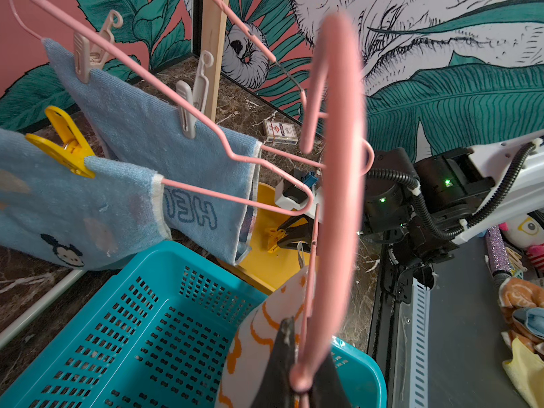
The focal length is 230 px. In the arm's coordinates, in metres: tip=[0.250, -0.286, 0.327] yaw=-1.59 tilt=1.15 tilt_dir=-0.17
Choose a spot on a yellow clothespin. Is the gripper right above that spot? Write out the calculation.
Yellow clothespin: at (71, 153)
Going straight down, the gripper lands at: (225, 369)
Offset right in the picture ≈ -0.146 m
Offset up in the picture ≈ 0.100 m
Picture right, in the arm's axes = (cos(yaw), sin(yaw)) = (cos(-1.59), sin(-1.59)) = (-0.019, -1.000)
Picture up, in the arm's axes = (-sin(yaw), cos(yaw)) = (1.000, -0.019)
Move = offset right × picture right + offset up × picture up = -0.146 × (-0.019, -1.000) + 0.100 × (1.000, -0.019) = (0.103, 0.144) m
Goal = tip + move = (0.250, -0.286) + (0.103, 0.144) = (0.353, -0.142) m
Length of the move = √(0.103² + 0.144²) = 0.177 m
Lined up (within 0.02 m)? 0.177 ≥ 0.02, so no
